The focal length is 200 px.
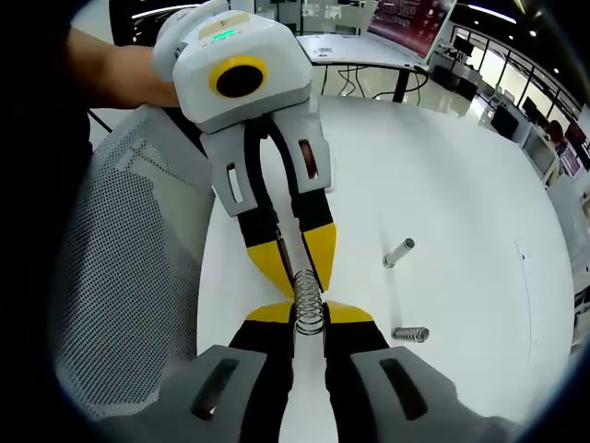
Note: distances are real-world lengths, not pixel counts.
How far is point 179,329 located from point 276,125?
259mm

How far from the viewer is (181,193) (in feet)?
0.79

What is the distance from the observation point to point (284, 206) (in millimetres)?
260

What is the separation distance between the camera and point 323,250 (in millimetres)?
123

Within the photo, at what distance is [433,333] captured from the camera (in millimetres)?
165

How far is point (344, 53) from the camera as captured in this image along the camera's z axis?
28.0 centimetres

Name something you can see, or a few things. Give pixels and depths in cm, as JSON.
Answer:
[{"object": "thin metal pin", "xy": [400, 252], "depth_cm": 17.8}, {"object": "spring", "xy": [410, 333], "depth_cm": 14.1}]

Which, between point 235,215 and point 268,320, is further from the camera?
point 235,215

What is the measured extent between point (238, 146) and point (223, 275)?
157 mm

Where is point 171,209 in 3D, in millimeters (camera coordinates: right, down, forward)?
(-177, -12, 221)

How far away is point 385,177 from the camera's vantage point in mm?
287

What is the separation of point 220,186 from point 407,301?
22.4 cm

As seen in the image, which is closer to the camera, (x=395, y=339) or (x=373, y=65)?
(x=395, y=339)

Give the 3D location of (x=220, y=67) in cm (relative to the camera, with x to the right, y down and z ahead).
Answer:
(-3.6, -6.6, 6.1)

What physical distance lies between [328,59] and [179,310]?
0.46 metres

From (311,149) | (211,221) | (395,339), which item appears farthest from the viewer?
(211,221)

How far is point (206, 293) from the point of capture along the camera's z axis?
0.656 feet

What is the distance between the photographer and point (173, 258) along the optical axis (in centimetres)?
21.4
